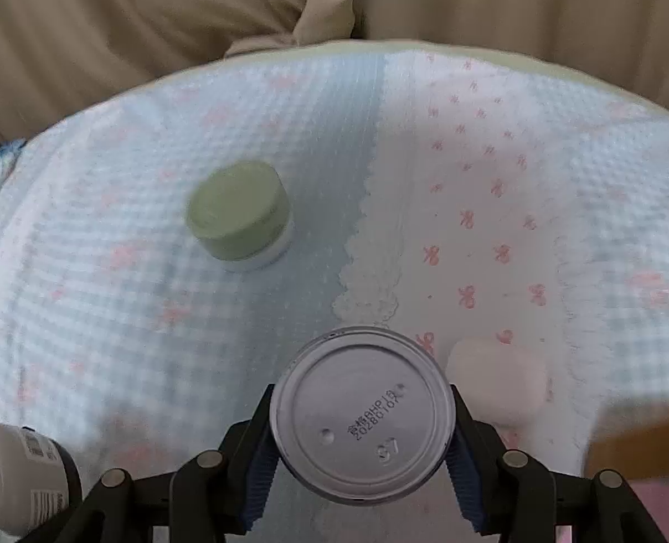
Between point column 403, row 179 and the silver can at pixel column 361, row 419, which is at greater depth?
(1) point column 403, row 179
(2) the silver can at pixel column 361, row 419
Answer:
1
Point column 377, row 76 and point column 288, row 142: which one is nearer to the camera?
(1) point column 288, row 142
(2) point column 377, row 76
Answer:
1
I want to know how far point column 503, row 488 is from the silver can at pixel column 361, row 419.
(1) 2.2 cm
(2) 4.3 cm
Answer:
2
closer one? point column 479, row 109 / point column 503, row 488
(1) point column 479, row 109
(2) point column 503, row 488
Answer:
2
